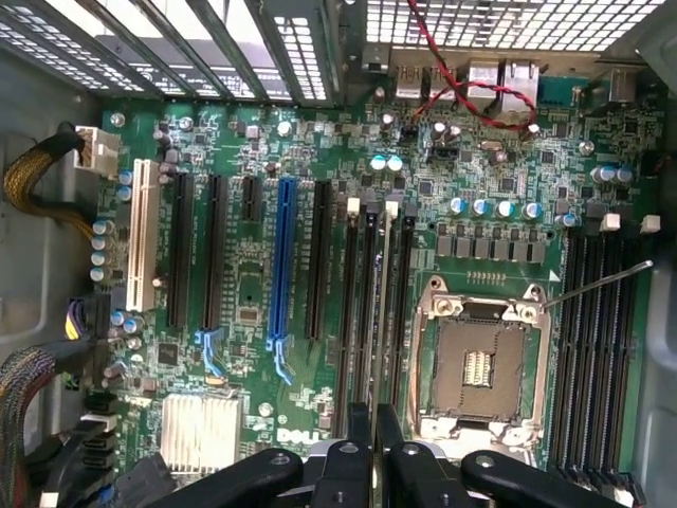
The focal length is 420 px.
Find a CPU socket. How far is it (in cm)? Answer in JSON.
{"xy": [477, 360], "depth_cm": 23.9}
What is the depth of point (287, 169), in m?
0.24
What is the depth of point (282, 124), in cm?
24.1
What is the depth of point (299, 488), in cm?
9.1
